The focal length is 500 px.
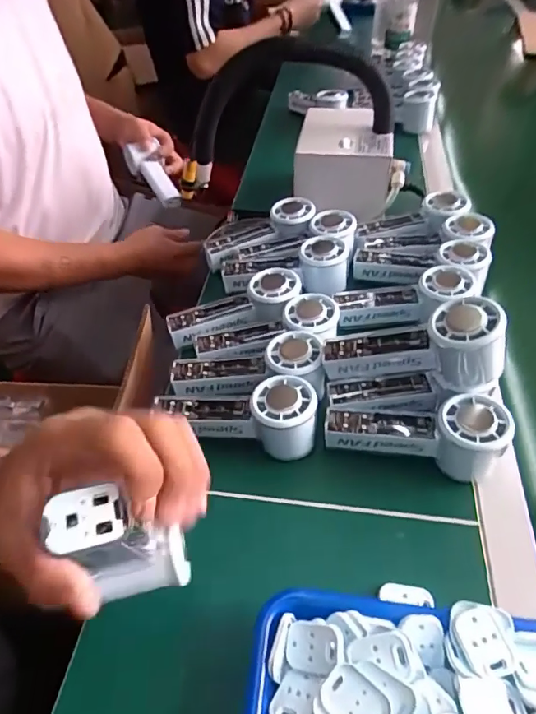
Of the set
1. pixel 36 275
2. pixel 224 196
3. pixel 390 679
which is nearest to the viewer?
pixel 390 679

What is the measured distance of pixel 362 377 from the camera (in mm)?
464

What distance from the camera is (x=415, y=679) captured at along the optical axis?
0.304m

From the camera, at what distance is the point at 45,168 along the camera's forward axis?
2.657 ft

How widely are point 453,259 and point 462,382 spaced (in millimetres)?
191

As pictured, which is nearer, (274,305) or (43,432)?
(43,432)

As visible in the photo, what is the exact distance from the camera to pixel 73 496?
0.225 metres

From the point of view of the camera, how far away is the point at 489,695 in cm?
30.2

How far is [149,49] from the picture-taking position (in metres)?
2.092

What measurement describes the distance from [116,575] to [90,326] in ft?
1.957

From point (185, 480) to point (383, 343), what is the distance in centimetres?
26.3

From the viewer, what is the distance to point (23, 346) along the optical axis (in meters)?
0.831

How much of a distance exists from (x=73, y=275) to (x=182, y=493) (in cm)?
60.4

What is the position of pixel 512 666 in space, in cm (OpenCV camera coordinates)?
(15.4, 19.5, 31.4)

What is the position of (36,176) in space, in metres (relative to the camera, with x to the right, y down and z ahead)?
(-0.376, -0.293, 0.818)

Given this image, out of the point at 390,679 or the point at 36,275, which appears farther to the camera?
the point at 36,275

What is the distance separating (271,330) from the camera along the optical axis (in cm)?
52.6

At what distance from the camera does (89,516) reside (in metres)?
0.223

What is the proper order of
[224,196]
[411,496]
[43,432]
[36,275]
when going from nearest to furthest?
[43,432]
[411,496]
[36,275]
[224,196]

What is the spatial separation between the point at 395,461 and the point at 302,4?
48.26 inches

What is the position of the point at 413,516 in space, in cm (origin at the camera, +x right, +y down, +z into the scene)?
(12.1, 13.3, 41.7)

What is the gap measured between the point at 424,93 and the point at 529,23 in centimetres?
67.1

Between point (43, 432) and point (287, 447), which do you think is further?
point (287, 447)
